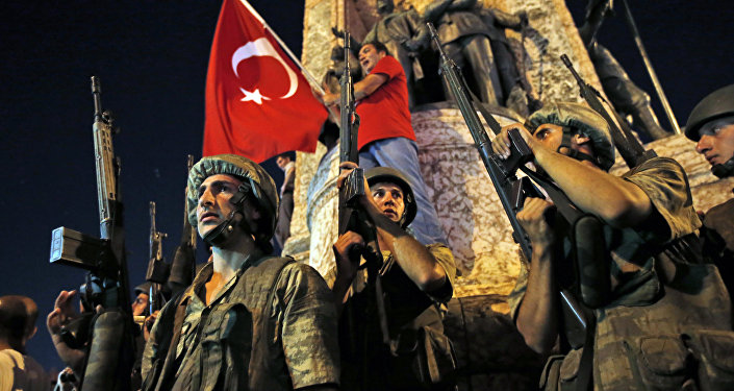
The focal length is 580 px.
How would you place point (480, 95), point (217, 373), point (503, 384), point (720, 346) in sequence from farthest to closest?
point (480, 95)
point (503, 384)
point (217, 373)
point (720, 346)

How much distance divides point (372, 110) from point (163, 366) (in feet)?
10.1

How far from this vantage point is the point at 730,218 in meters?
2.33

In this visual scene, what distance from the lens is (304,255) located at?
6.72 meters

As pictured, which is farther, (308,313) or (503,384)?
(503,384)

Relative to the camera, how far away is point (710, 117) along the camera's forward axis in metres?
2.42

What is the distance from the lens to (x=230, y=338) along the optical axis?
197 centimetres

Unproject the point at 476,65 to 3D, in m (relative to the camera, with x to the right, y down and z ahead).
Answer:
(1.24, -1.47, 6.57)

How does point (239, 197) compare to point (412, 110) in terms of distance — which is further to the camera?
point (412, 110)

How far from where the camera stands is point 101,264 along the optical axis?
8.52 feet

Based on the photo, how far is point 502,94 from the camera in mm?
6664

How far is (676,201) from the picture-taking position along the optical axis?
183 centimetres

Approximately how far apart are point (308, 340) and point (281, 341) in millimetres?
121

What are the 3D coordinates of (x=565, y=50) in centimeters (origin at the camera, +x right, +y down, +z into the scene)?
(250, -182, 729)

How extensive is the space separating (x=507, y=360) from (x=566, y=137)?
1.45m

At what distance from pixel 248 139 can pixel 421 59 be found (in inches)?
94.1

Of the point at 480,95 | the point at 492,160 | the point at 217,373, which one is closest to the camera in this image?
the point at 217,373

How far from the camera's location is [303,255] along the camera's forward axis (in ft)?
22.1

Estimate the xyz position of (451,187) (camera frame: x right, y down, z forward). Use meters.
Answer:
(0.70, -0.07, 4.80)

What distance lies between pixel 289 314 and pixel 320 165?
3.82 m

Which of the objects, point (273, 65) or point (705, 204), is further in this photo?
point (273, 65)

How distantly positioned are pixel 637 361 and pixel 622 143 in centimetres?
233

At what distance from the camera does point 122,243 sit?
2756mm
